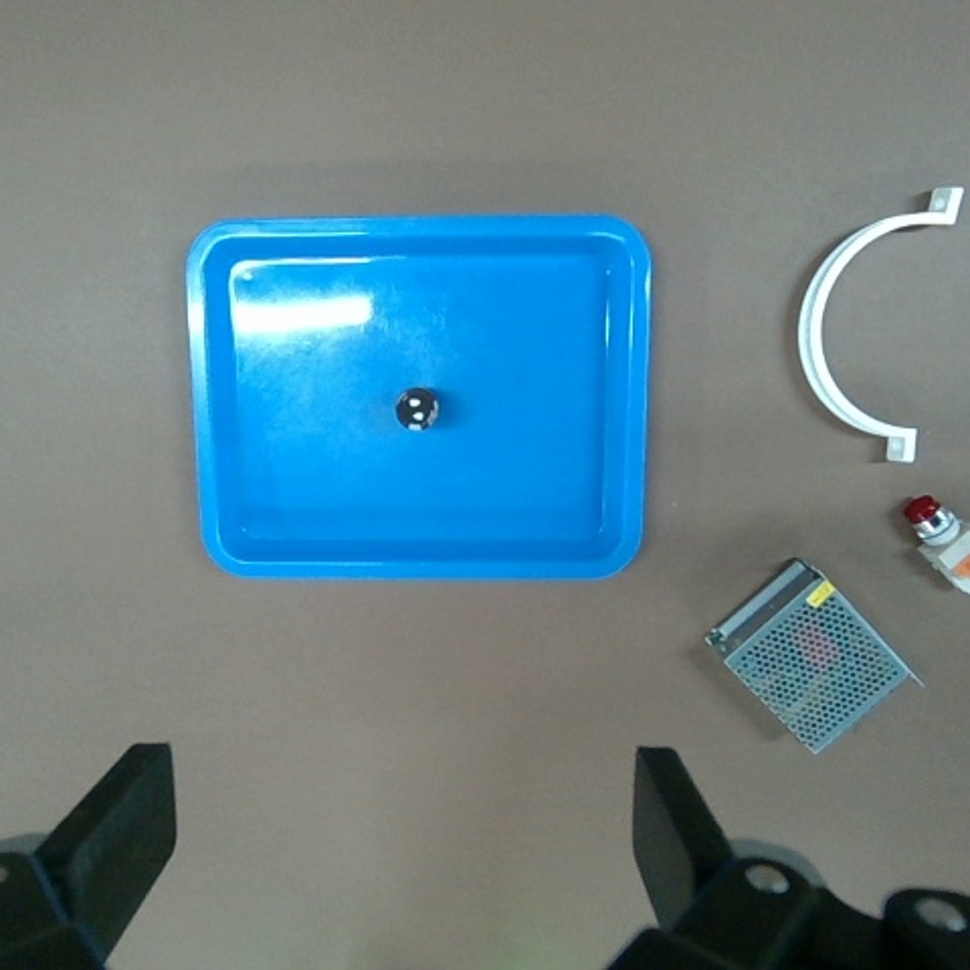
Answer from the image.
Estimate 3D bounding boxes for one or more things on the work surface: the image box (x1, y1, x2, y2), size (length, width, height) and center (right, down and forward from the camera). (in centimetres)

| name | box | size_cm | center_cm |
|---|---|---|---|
| metal power supply | [707, 560, 917, 754] | [12.4, 9.8, 3.8] | [25.1, 13.2, 62.5] |
| blue plastic tray | [188, 216, 651, 578] | [33.0, 26.1, 3.2] | [-4.9, -6.1, 58.9] |

